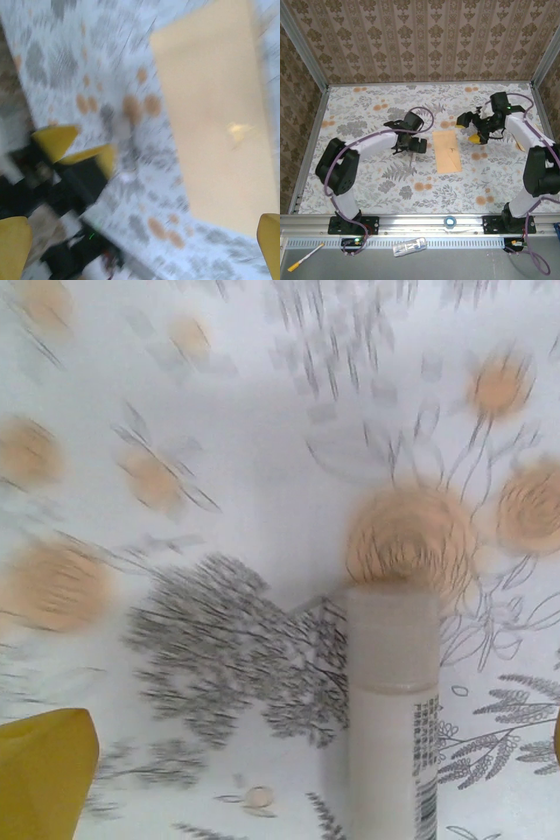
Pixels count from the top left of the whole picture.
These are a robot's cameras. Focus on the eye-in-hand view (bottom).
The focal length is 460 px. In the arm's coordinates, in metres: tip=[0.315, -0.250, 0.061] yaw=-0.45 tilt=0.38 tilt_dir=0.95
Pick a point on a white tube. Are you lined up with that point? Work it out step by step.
White tube: pixel (393, 712)
Going straight down, the gripper lands at: (310, 660)
Gap right in the image ≈ 0.021 m
Gap up in the image ≈ -0.010 m
Image right, in the arm's axes = (cos(yaw), sin(yaw)) = (cos(-0.45), sin(-0.45)) = (0.900, -0.435)
Image up, in the arm's axes = (-sin(yaw), cos(yaw)) = (0.435, 0.900)
Move = gap right × image right + gap up × image up = 0.021 × (0.900, -0.435) + (-0.010) × (0.435, 0.900) = (0.015, -0.018) m
Goal = tip + move = (0.315, -0.250) + (0.015, -0.018) = (0.330, -0.268) m
Distance to move = √(0.015² + (-0.018)²) = 0.023 m
Lined up (within 0.02 m)? 0.023 ≥ 0.02, so no
